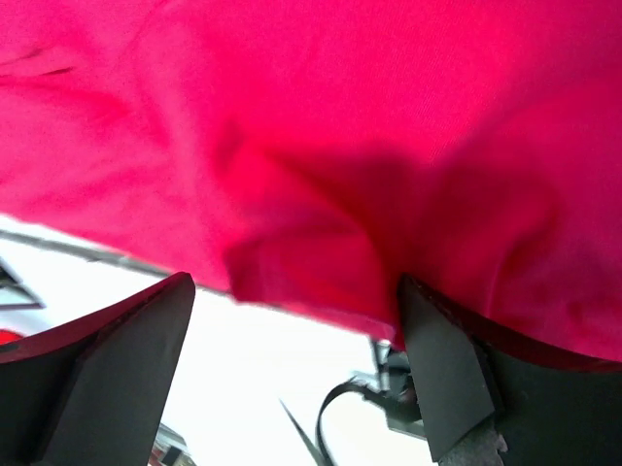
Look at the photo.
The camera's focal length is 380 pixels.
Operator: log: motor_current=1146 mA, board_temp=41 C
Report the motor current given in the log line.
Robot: 1146 mA
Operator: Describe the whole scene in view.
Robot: A bright pinkish-red cloth fills most of the upper part of the view, with soft folds and shadows, and two dark gripper fingers reach in from the bottom. Below the cloth is a white surface, with a dark cable and some blurry objects near the bottom.
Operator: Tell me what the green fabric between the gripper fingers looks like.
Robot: The fabric is pinkish-red, not green, and it's folded.
Operator: Please report the distance between the lens and the point at (182, 268). I need it in inches. No need to be exact.
Robot: 8 inches
Operator: Can you measure the red cloth at (321, 146) to the point at (392, 251)? I need it in inches. No need to be exact.
Robot: 2 inches
Operator: What is the depth value of the red cloth at (321, 146)? I need it in inches. No need to be exact.
Robot: 5 inches
Operator: Does the point at (119, 129) or the point at (132, 245) sit farther from the camera?
Robot: the point at (132, 245)
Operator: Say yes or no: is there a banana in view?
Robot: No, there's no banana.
